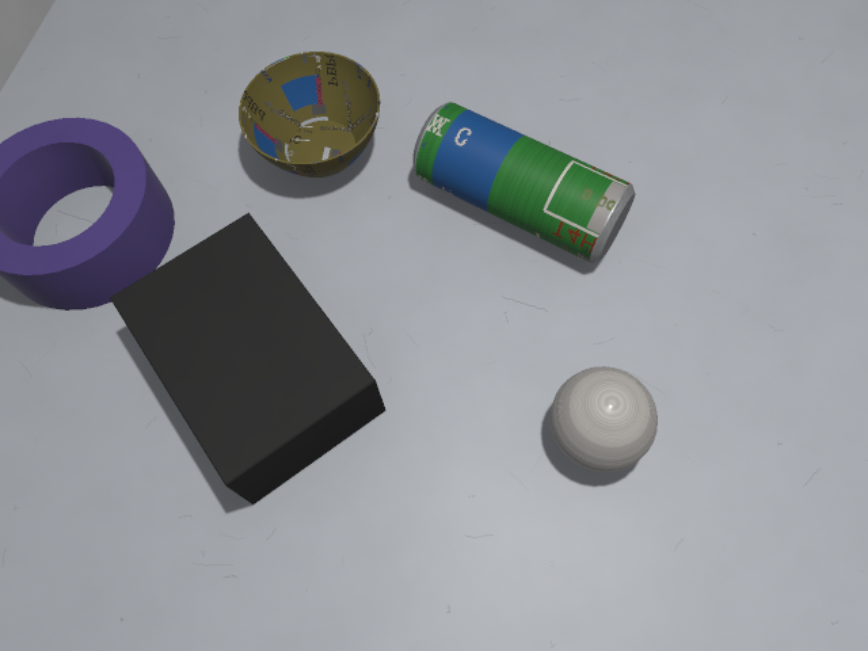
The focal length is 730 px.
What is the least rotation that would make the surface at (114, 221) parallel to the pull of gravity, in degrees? 90
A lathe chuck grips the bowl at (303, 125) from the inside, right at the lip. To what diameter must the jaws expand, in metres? 0.089
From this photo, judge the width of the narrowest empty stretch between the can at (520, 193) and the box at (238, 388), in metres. 0.104
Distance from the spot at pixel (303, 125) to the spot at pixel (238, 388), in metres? 0.218
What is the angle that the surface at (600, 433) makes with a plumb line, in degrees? 55
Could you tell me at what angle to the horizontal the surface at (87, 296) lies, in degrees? 90
